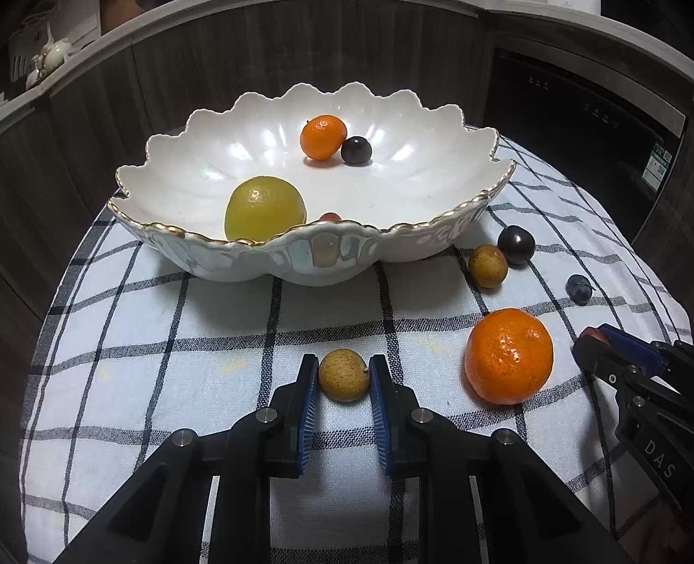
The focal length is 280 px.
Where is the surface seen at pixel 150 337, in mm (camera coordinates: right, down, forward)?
(-116, 32, 134)

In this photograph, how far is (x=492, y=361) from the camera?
0.322ft

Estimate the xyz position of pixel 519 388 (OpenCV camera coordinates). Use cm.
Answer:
(7.1, 4.2, 9.2)

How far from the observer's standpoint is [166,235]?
0.279 feet

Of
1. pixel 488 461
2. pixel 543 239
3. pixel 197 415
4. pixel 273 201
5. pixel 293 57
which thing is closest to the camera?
pixel 488 461

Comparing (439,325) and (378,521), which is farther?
(439,325)

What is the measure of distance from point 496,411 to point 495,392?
0.022 m

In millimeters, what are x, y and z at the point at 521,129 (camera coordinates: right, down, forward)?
(467, -413, 558)

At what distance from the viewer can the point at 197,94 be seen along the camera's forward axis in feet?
1.788

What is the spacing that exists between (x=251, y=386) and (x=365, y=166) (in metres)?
0.208

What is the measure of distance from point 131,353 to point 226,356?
0.067 meters

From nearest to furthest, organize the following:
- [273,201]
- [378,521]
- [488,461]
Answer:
[488,461], [378,521], [273,201]

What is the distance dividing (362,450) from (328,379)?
0.114ft

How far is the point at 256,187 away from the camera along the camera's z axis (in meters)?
0.136

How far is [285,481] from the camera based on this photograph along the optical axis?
9.1cm

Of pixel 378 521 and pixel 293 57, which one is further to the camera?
pixel 293 57

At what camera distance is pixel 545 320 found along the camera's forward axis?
141 mm

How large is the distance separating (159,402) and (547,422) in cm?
19.7

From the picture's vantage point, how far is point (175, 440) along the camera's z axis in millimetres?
59

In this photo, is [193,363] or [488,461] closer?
[488,461]

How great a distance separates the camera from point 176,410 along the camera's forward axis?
10.8cm

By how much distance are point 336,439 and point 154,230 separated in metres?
0.111

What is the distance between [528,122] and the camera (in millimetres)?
524
